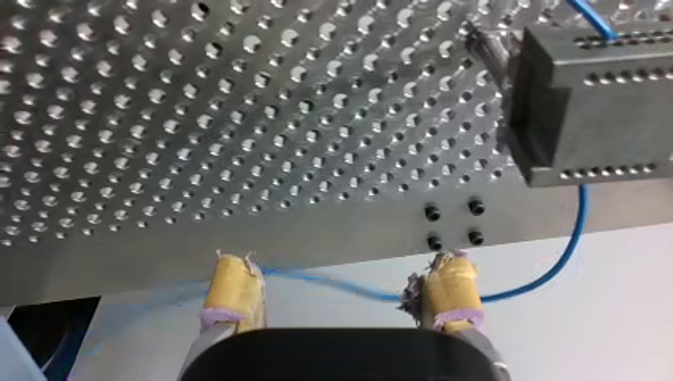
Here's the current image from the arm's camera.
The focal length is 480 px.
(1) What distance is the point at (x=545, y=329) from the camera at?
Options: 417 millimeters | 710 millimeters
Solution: 710 millimeters
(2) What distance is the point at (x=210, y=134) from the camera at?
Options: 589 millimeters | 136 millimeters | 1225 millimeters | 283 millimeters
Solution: 283 millimeters
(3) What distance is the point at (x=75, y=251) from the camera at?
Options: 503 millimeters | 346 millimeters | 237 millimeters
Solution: 346 millimeters
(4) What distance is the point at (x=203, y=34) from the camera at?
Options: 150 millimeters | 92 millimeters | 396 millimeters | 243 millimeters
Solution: 243 millimeters
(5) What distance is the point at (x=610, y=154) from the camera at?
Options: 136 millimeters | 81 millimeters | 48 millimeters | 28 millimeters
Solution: 136 millimeters
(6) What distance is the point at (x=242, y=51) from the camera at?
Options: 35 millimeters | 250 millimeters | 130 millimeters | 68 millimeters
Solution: 250 millimeters
